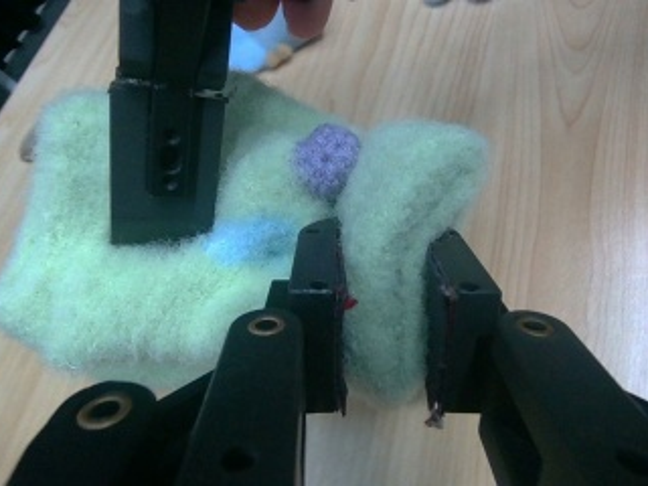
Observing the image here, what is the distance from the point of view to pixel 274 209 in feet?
0.33

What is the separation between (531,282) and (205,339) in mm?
141

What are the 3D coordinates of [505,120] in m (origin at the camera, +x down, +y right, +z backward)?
(-0.061, 0.090, -0.215)

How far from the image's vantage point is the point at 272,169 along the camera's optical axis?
104mm

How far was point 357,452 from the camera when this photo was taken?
0.581 ft

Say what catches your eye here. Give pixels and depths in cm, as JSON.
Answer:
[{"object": "fuzzy green sock", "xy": [209, 252], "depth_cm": 9.8}]

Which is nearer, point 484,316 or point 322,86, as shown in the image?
point 484,316

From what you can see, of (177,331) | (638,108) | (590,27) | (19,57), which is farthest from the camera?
(19,57)

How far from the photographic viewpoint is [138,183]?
0.09 m

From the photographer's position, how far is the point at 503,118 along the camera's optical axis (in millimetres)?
216

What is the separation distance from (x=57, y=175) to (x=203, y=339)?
0.05m

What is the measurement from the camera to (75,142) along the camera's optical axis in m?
0.10

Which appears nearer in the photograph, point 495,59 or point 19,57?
point 495,59

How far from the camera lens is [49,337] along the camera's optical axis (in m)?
0.10

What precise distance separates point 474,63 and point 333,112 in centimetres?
8.3

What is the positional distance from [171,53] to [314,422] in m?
0.16

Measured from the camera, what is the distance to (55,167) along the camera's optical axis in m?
0.10

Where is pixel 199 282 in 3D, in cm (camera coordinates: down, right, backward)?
(0.9, -2.7, -9.6)
